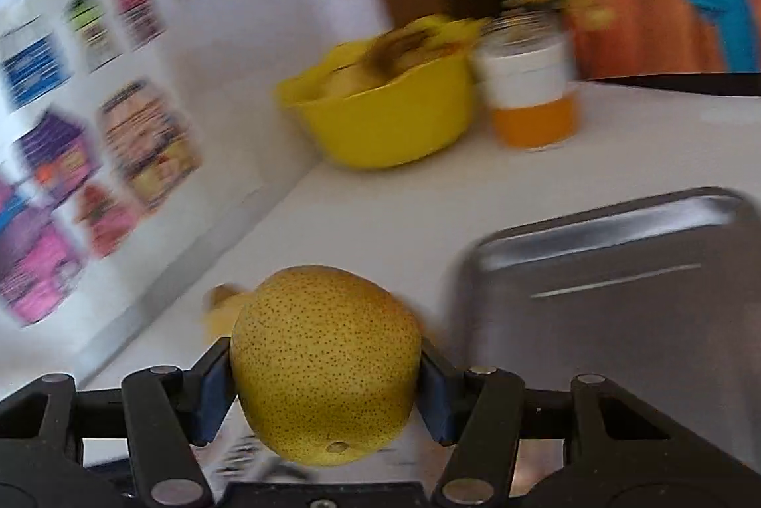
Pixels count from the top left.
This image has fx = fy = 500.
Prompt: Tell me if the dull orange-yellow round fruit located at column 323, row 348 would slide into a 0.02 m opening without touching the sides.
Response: Nope

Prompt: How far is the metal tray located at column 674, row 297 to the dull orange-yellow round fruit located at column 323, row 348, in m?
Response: Around 0.219 m

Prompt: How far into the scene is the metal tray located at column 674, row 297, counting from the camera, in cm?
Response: Around 21.8 cm

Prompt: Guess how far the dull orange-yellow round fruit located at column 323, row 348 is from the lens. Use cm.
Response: Around 10.7 cm

